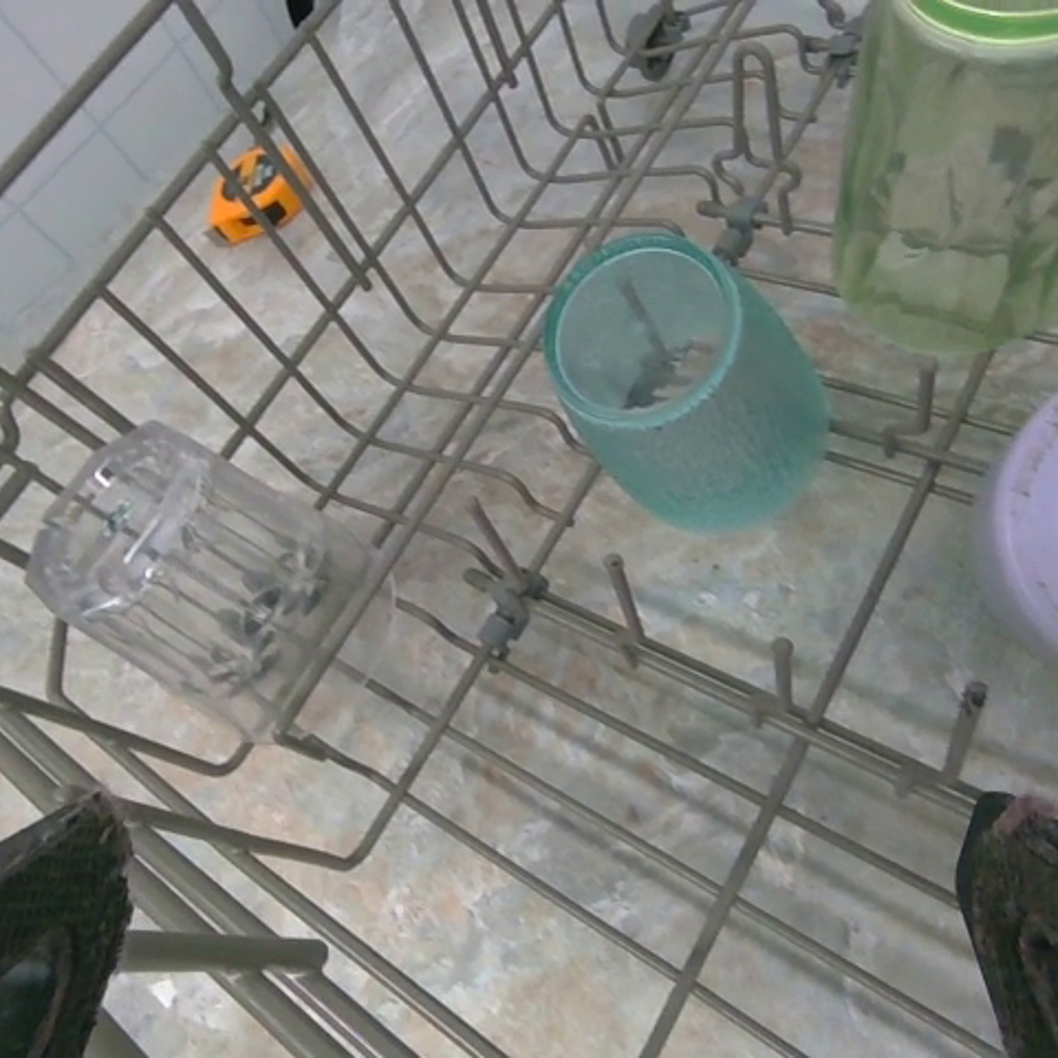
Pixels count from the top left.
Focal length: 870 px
The tall pale green tumbler stays where it is. Does the teal cup need to move up or down in the image to get there? Up
Please say whether the teal cup appears left or right of the tall pale green tumbler in the photo. Left
If the fingers spread to 30 millimetres, is the teal cup narrow enough for them? Return a boolean. False
